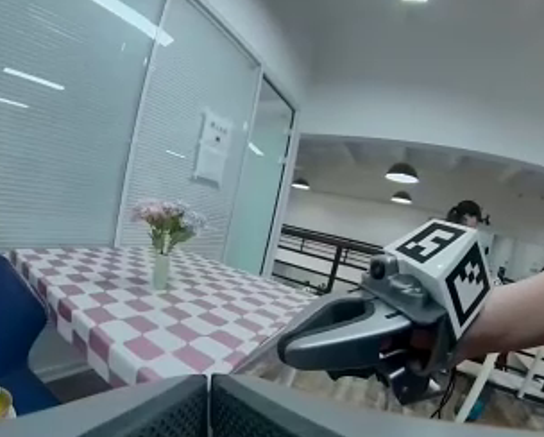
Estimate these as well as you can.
Query: For this image, determine the depth of the point at (289, 11). (Unit: metres) Roughly is fine. Answer in JSON.
Result: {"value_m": 2.6}
Query: Depth to the point at (428, 316), please. (Unit: metres) Roughly is fine. Answer in JSON.
Result: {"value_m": 0.2}
Query: If I drew a straight line from the point at (274, 52) to the point at (428, 316), how long would it be (metres)? Roughly is fine. Answer in JSON.
Result: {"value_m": 2.8}
Query: Depth reading at the point at (274, 52) (metres)? Roughly is fine. Answer in JSON.
Result: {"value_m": 2.5}
Query: Give me the range from the camera to the point at (210, 265). (Unit: metres) Roughly is fine. Answer in JSON.
Result: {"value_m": 1.5}
Query: Depth reading at the point at (410, 167) (metres)? Roughly is fine. Answer in JSON.
Result: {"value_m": 4.2}
